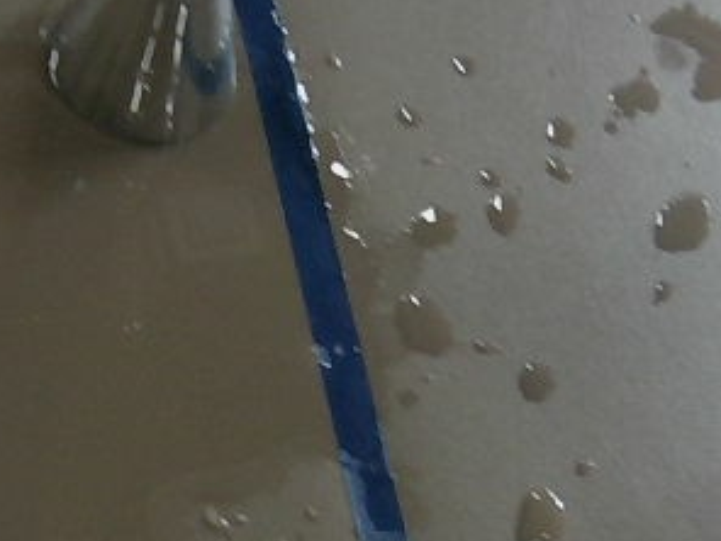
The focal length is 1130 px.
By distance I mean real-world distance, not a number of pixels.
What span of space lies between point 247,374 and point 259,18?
0.304 ft

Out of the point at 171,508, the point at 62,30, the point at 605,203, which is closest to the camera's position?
the point at 171,508

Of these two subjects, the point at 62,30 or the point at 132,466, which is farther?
the point at 62,30

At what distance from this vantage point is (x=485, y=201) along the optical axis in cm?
27.0

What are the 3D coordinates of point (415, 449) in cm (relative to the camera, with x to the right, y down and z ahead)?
(1.2, 3.8, 23.8)

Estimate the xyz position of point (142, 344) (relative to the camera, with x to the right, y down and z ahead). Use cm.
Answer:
(-4.4, 1.5, 23.0)

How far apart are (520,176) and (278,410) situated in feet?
0.287

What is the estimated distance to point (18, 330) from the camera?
22.4 centimetres

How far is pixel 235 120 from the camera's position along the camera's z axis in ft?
0.856

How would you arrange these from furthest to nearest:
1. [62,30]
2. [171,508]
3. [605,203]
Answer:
[605,203] > [62,30] > [171,508]

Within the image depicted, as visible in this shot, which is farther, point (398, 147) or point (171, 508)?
point (398, 147)

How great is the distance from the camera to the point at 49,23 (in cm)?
25.8

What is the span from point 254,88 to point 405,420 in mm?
85

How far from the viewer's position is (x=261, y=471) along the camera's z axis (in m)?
0.225

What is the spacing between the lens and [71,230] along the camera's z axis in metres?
0.237

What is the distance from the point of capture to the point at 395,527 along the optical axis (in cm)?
23.1

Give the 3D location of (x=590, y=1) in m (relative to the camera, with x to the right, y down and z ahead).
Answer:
(0.062, -0.071, 0.308)

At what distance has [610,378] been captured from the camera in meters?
0.258

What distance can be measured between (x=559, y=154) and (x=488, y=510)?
95 millimetres

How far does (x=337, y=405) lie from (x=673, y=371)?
3.27 inches

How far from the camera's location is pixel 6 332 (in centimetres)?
22.3

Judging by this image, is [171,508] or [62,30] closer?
[171,508]

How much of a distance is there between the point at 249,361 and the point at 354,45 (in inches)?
3.46
